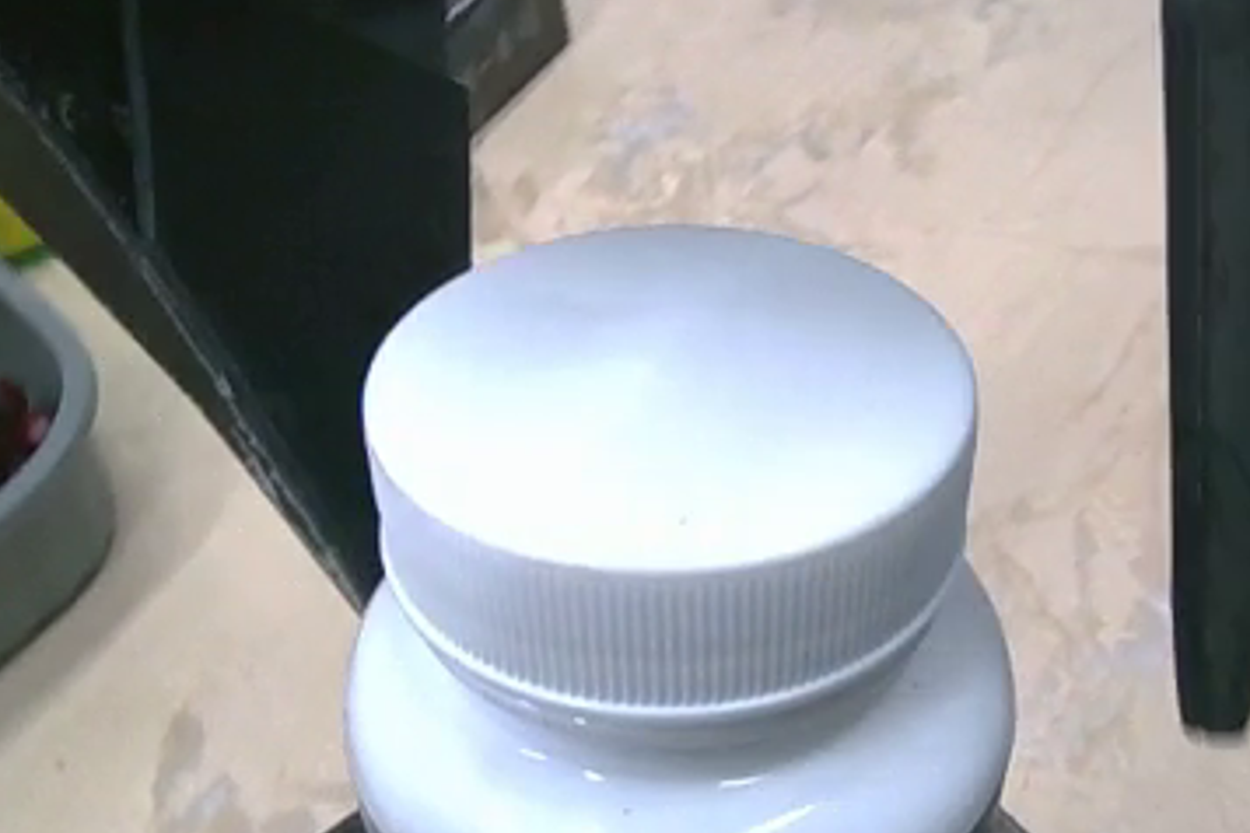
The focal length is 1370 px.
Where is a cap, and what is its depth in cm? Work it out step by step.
Position in the image: (674, 449)
Opposite edges: (372, 472), (968, 472)
Span in the image = 968 − 372 = 596 px
Real span ≈ 3.5 cm
Distance = focal length × real span / span in the image = 1370 × 3.5 / 596 = 8.0 cm
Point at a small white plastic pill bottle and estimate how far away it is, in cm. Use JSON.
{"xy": [684, 694], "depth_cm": 7.9}
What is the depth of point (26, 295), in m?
0.435
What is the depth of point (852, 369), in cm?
8.6
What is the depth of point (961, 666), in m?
0.096
